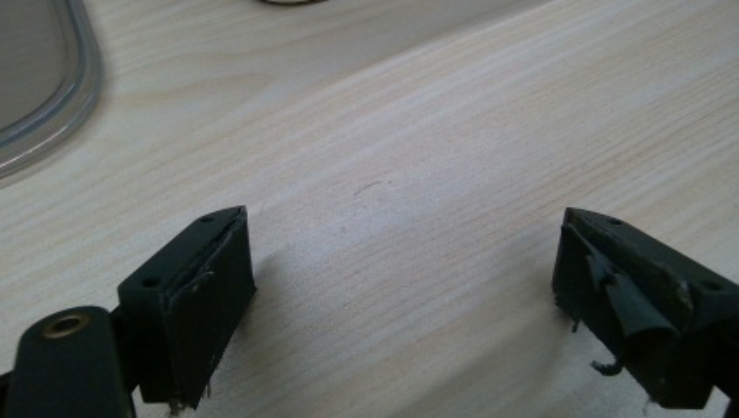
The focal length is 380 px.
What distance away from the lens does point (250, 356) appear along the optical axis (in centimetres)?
9.5

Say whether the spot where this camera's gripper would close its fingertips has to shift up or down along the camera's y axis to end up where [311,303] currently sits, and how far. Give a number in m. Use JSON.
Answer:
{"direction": "down", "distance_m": 0.018}

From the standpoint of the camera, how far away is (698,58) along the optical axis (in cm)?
14.2

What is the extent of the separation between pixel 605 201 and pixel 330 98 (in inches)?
3.76

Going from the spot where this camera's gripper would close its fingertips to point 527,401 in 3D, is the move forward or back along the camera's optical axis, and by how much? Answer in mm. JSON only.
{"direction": "back", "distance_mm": 24}

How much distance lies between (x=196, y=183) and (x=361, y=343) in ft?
0.233

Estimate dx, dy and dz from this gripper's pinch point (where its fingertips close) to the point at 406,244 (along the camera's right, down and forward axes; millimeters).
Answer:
(1, 3, -5)

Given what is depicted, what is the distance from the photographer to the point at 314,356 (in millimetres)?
95

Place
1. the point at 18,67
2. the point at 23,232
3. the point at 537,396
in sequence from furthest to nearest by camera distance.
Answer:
the point at 18,67
the point at 23,232
the point at 537,396

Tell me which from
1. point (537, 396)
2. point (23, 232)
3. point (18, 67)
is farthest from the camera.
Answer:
point (18, 67)

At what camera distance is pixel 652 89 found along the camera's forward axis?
136mm

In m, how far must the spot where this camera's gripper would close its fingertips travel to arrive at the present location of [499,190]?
0.033

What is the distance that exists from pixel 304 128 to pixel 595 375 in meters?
0.110

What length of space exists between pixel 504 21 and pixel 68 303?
0.582 ft

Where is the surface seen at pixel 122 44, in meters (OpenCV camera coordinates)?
(-0.097, -0.065, 0.147)

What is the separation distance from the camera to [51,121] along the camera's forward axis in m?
0.125

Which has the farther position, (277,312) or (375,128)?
(375,128)

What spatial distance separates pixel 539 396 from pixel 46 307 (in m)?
0.129

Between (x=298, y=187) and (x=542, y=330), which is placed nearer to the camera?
(x=542, y=330)

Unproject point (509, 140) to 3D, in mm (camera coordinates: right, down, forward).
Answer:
(46, -23, 125)

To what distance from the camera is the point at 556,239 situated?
0.359ft

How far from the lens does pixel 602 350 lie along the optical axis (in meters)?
0.096

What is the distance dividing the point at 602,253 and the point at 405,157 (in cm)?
6.5

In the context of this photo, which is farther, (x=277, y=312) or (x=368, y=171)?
(x=368, y=171)

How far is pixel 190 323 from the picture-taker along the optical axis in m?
0.065

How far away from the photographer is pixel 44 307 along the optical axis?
0.330ft

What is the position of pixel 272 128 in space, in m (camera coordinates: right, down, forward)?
(-0.033, -0.028, 0.128)
